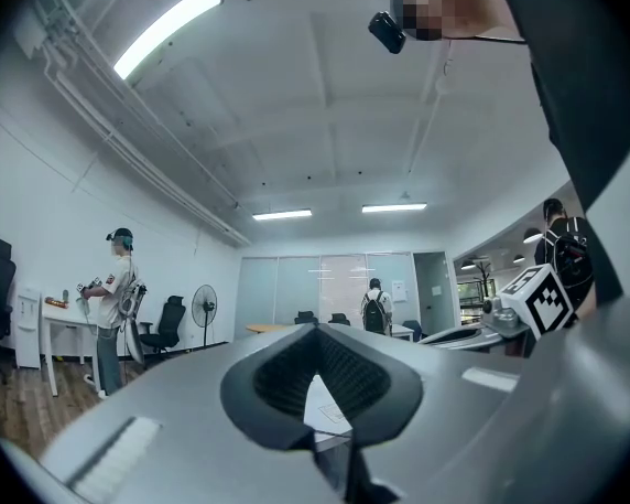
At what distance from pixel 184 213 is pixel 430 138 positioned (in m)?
5.11

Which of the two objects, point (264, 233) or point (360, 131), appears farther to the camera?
point (264, 233)

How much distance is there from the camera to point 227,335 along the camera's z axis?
12.670ft

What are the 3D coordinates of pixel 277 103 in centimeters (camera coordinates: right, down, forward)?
(-58.9, -222.6, 194.9)

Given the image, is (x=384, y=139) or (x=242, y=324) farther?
(x=242, y=324)

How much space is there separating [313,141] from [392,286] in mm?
3509

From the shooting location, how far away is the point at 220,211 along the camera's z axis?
3.95 meters

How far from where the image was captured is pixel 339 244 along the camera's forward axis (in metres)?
4.24

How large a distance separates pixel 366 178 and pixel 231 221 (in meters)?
3.69

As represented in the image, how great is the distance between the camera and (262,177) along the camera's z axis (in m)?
3.45

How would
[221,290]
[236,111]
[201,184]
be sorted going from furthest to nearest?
[221,290] → [201,184] → [236,111]

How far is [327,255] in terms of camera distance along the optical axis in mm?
4191

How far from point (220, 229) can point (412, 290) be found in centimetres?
470.9

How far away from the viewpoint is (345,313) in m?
3.68

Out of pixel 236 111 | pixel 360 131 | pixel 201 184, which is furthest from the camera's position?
pixel 201 184

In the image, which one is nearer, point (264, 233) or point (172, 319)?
point (172, 319)

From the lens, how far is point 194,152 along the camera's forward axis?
2632 mm

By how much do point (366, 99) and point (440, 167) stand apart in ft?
7.54

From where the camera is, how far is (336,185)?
3.71 meters

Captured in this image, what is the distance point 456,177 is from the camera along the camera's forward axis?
120.08 inches

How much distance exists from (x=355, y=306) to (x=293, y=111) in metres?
3.99

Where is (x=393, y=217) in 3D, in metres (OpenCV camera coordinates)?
(2.130, -0.920, 4.171)

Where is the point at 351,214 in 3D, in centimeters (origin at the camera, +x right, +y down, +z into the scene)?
(101.2, -103.1, 442.1)
